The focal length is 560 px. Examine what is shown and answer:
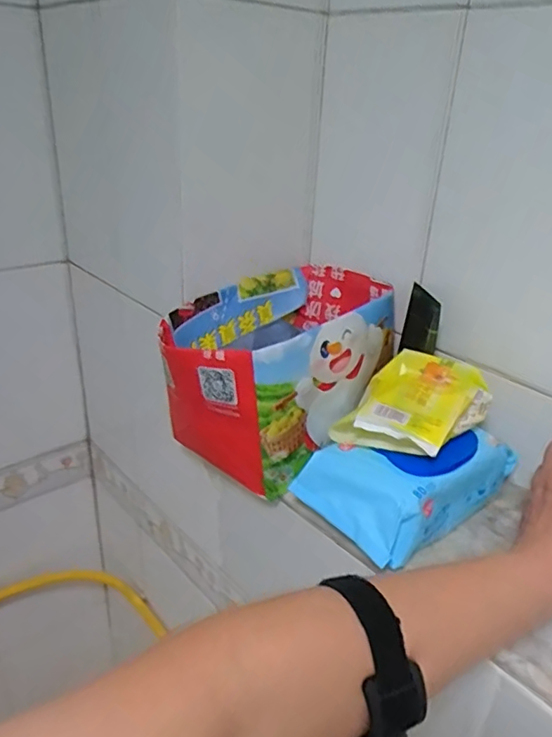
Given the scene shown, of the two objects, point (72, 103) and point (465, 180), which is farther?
point (72, 103)

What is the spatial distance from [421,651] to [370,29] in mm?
538

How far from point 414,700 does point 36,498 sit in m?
0.770

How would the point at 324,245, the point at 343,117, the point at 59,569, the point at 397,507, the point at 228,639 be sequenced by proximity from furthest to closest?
the point at 59,569 → the point at 324,245 → the point at 343,117 → the point at 397,507 → the point at 228,639

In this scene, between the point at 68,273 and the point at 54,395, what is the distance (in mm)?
192

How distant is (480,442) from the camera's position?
0.488 m

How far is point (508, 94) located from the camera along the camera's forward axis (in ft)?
1.609

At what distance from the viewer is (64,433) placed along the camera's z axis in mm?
895

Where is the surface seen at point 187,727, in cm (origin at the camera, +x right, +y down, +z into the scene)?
(-3.6, 14.4, 22.6)

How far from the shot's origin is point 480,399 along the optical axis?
1.591 ft

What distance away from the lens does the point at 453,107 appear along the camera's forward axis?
50.3 cm

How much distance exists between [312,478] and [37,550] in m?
0.664

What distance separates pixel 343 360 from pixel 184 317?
0.168 meters

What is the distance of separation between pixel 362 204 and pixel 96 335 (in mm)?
468

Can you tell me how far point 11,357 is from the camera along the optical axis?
809 mm

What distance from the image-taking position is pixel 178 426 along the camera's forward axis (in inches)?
22.69

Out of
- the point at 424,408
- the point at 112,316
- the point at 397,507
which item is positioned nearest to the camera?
the point at 397,507

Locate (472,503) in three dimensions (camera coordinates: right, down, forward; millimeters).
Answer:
(169, 116, 485)

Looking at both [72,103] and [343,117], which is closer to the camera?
[343,117]

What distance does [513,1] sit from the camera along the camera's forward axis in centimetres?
45.3

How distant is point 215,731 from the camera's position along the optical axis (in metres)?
0.234

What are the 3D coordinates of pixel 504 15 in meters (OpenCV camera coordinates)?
(0.187, -0.288, 0.459)

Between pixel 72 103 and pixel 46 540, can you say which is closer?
pixel 72 103
